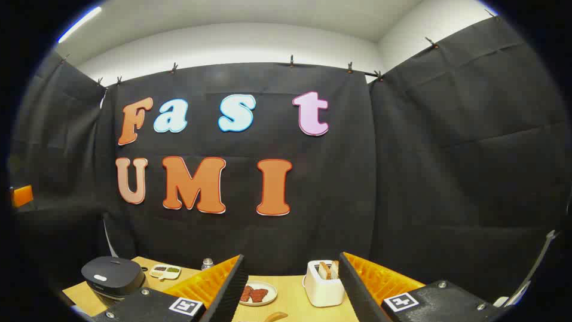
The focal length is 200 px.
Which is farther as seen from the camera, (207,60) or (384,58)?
(384,58)

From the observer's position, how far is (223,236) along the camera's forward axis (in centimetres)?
85.2

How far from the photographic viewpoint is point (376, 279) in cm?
9.0

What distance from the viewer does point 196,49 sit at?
1.073 m

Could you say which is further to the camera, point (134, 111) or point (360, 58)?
point (360, 58)

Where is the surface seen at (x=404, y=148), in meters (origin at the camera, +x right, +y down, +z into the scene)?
(0.565, -0.077, 0.788)

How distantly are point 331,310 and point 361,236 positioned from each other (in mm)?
505

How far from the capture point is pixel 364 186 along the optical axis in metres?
0.923

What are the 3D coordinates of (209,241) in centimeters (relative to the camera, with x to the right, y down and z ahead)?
(-39.8, 46.3, 84.5)

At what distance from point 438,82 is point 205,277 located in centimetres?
99.6

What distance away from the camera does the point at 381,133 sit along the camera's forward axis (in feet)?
3.172

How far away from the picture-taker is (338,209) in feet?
2.950

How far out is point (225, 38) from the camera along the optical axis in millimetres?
1160

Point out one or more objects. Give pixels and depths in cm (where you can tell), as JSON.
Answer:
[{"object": "white toaster", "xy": [323, 290], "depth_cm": 48.6}, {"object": "bottle", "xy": [207, 263]}, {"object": "cooker", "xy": [112, 275]}, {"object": "small dish", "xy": [165, 271], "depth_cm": 64.7}]

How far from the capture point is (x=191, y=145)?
913mm

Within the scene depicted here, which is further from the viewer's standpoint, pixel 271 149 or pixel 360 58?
pixel 360 58

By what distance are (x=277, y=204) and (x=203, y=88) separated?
847mm

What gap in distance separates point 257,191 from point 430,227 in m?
0.795
